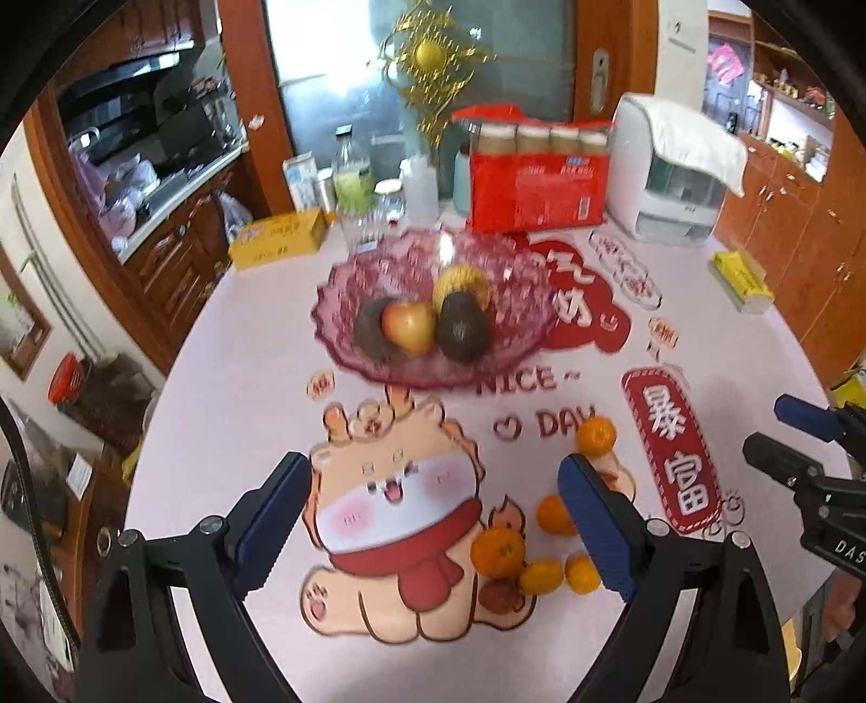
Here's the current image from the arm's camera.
Q: For this image, determine the depth of the apple at (409, 325).
A: 340 millimeters.
Q: For this image, determine the depth of the dark avocado at (463, 330).
A: 326 millimeters.
Q: Hey, how wide's the apple at (409, 325)?
A: 55 millimeters.
Q: Quick check: how far is the apple at (409, 325) from the dark avocado at (463, 330)?
A: 57 millimeters.
